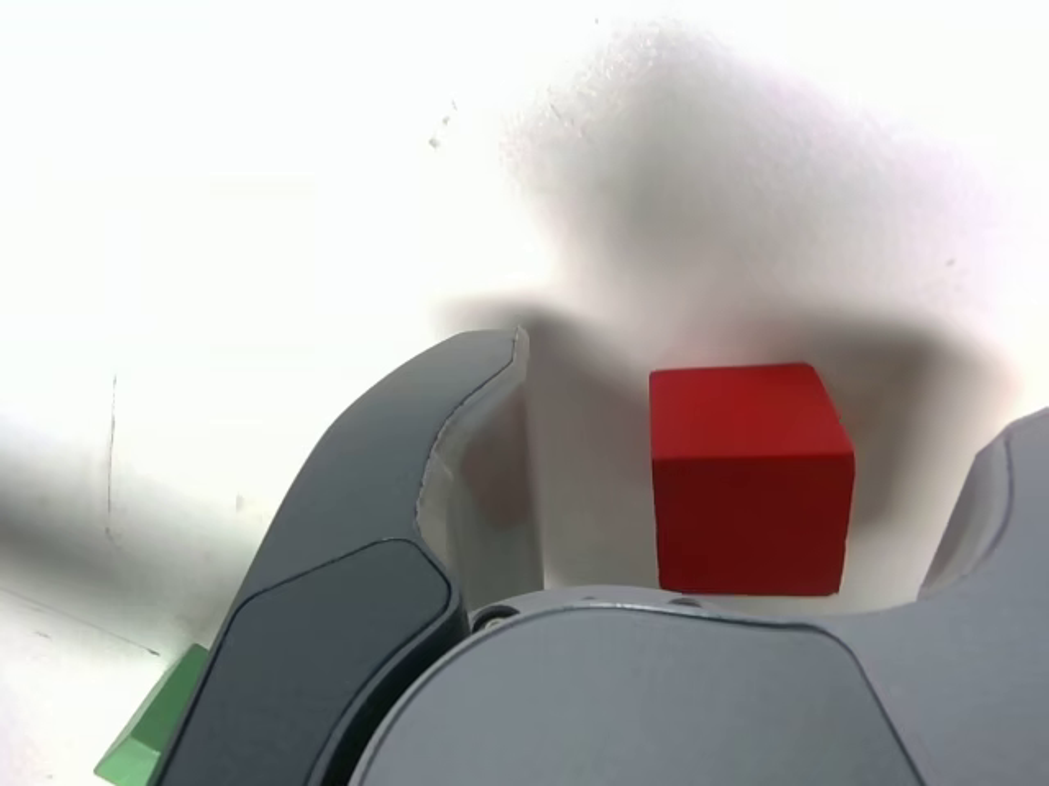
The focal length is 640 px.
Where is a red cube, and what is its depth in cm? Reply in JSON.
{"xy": [751, 475], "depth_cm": 13.0}
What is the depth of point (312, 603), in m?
0.07
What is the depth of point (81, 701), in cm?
29.6
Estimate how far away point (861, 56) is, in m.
0.13
